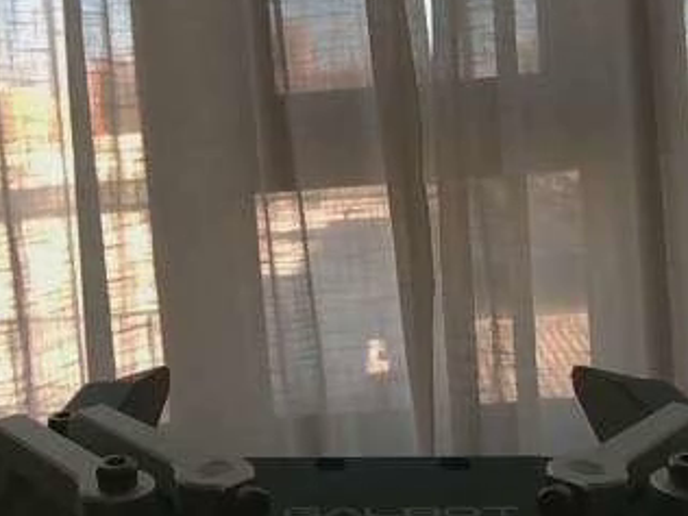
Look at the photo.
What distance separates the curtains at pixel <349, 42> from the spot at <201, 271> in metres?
0.199 m
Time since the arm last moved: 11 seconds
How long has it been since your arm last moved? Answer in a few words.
11 seconds
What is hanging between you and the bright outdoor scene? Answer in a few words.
Sheer curtains
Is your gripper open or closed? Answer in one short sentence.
Your question's answer is that my gripper is open.
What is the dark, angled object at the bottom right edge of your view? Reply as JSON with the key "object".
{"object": "gripper finger"}
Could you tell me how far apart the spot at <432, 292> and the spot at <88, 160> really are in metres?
0.272 m
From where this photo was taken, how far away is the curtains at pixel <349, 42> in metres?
0.613 m
